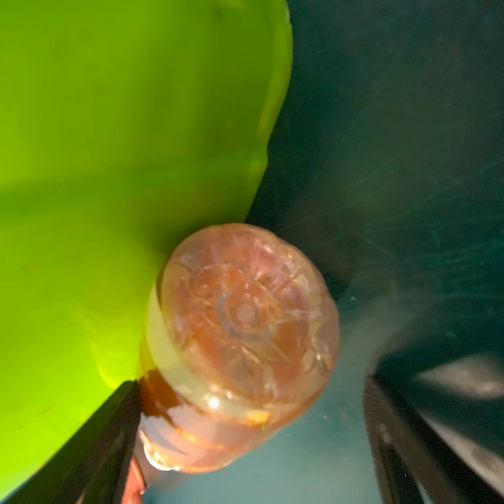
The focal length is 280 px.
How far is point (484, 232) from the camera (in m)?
0.067
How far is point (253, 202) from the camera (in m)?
0.117
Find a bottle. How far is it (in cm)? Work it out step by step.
Pixel: (240, 342)
Edges: (231, 462), (248, 225)
Span in the image = √((248 − 231)² + (462 − 225)²) = 238 px
Physical span ≈ 7.2 cm
Distance = focal length × physical span ÷ span in the image = 280 × 7.2 ÷ 238 = 8.5 cm
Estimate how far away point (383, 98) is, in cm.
7.5
